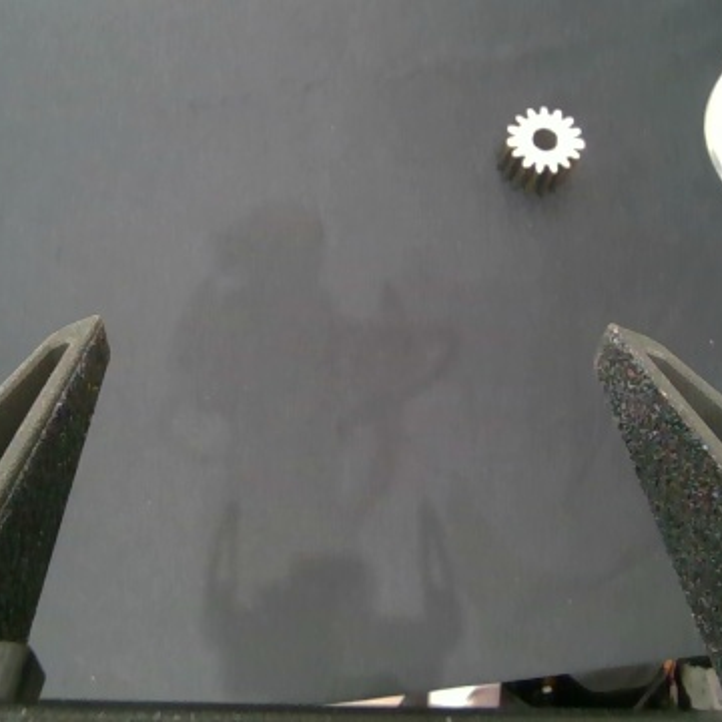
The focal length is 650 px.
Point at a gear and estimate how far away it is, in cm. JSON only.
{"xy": [546, 143], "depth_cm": 37.4}
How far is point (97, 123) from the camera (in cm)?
40.6
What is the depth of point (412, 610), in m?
0.333
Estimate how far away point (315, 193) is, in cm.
39.0
